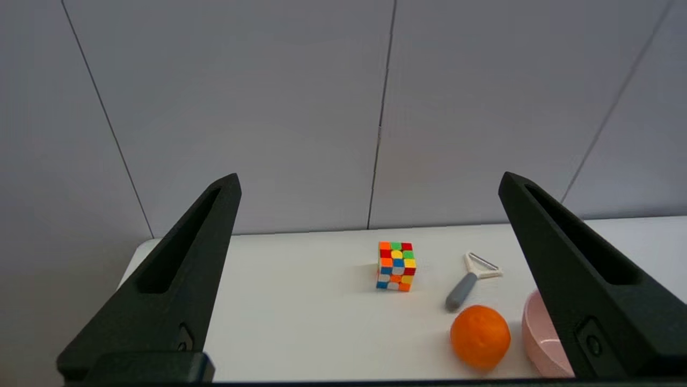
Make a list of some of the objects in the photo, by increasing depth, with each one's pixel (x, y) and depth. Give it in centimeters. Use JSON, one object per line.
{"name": "orange fruit", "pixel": [480, 337], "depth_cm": 43.8}
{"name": "pink bowl", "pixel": [541, 343], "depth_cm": 49.0}
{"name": "colorful rubik's cube", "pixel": [396, 267], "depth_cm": 54.2}
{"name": "grey handled peeler", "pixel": [457, 296], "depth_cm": 54.4}

